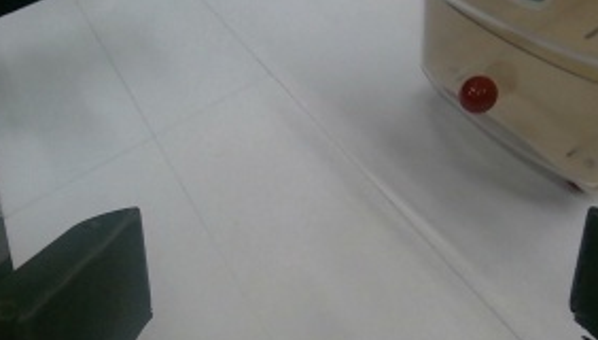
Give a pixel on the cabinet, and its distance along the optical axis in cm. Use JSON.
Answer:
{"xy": [558, 49], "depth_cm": 15.2}

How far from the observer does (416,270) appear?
0.222m

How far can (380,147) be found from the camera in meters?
0.274

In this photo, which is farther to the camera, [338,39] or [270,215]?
[338,39]

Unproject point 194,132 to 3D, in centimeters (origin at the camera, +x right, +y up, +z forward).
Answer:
(-7.0, 2.4, 31.3)

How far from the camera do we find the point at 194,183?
28.5cm

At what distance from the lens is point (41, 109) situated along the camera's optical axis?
0.359 m

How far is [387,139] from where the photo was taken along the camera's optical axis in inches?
10.92

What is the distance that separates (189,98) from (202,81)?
18 mm

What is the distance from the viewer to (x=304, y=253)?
0.791 feet

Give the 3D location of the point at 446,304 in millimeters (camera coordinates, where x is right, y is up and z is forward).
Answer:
(69, -63, 209)

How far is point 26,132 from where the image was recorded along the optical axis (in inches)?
13.60

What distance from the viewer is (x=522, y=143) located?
230 millimetres

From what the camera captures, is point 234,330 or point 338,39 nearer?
point 234,330

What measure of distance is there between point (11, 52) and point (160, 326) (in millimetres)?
313

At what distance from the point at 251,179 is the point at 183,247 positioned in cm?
5.6

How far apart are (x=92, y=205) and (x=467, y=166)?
8.92 inches

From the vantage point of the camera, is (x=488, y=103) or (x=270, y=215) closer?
(x=488, y=103)
